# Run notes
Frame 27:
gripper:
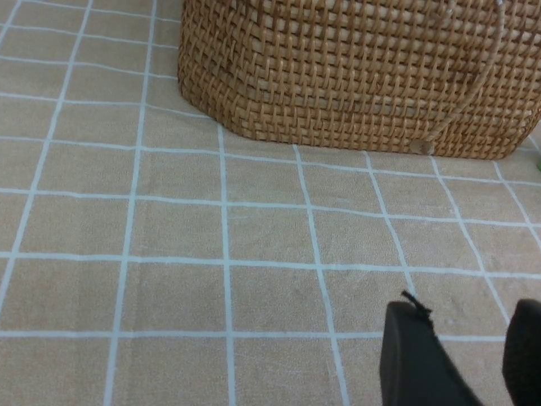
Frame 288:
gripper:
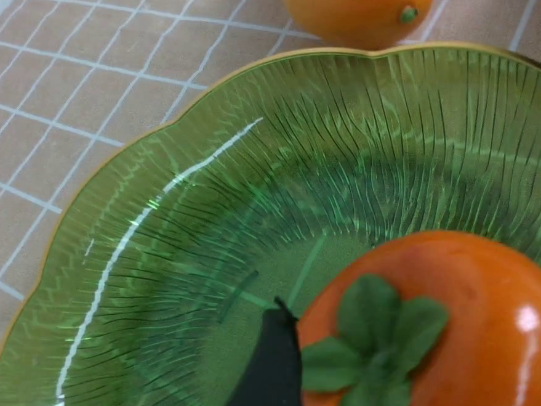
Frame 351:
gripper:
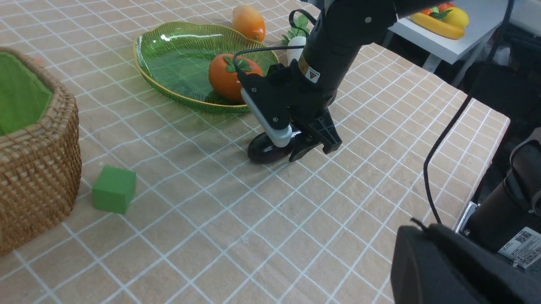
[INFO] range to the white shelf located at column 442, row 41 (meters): 1.104
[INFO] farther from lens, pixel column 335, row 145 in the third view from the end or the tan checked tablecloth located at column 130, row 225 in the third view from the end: pixel column 335, row 145 in the third view from the end
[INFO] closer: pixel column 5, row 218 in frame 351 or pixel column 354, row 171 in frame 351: pixel column 5, row 218 in frame 351
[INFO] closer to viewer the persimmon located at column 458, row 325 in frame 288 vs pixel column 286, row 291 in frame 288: persimmon located at column 458, row 325 in frame 288
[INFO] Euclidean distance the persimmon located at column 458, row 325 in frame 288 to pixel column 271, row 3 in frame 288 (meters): 0.288
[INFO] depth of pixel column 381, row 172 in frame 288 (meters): 0.235
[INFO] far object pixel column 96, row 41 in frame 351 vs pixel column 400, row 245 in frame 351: pixel column 96, row 41 in frame 351
